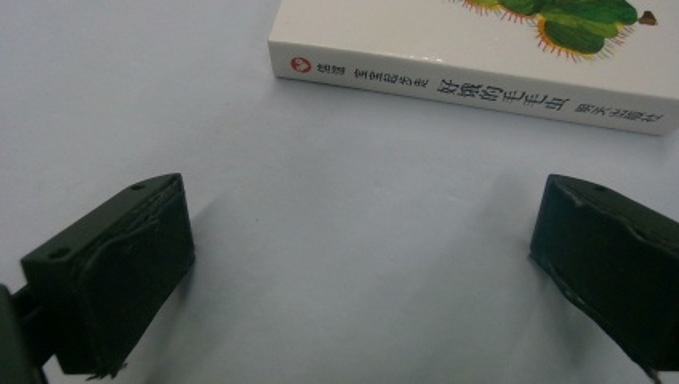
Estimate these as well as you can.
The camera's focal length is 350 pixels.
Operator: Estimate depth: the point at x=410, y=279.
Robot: ~90mm
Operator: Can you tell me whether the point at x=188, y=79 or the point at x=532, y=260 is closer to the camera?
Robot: the point at x=532, y=260
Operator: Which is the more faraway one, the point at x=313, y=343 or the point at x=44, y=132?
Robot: the point at x=44, y=132
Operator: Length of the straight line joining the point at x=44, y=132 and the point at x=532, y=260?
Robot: ~149mm
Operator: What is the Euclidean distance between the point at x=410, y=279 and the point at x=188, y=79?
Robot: ~95mm
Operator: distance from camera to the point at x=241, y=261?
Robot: ~91mm
